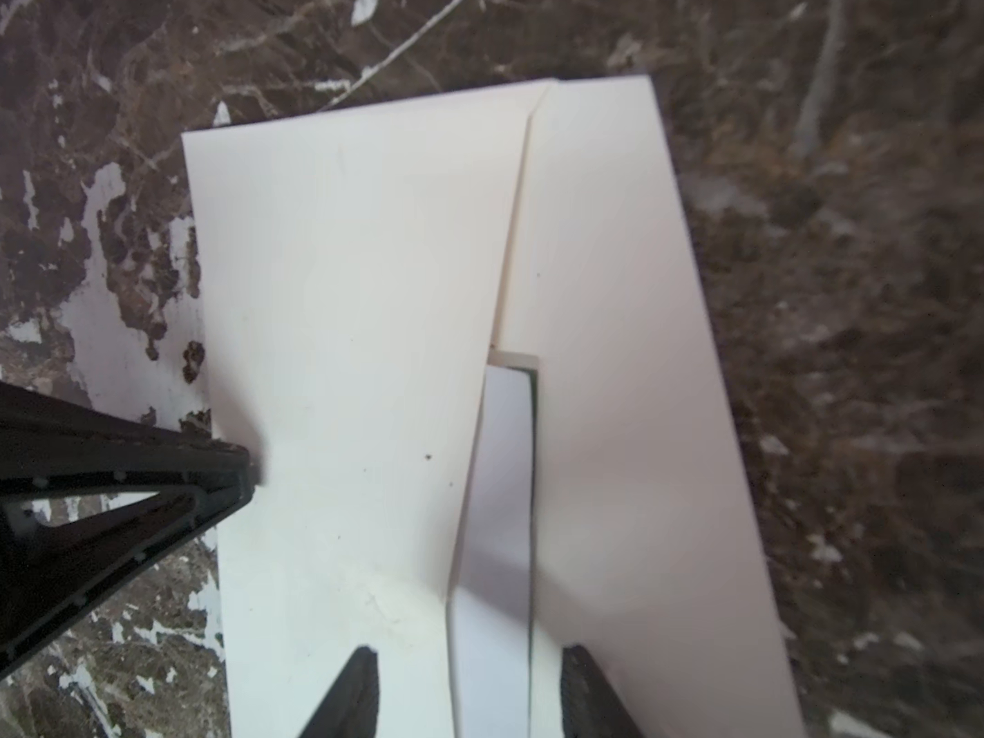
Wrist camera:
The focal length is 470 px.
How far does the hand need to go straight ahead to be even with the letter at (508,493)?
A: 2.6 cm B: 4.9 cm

A

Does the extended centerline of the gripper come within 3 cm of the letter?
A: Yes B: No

A

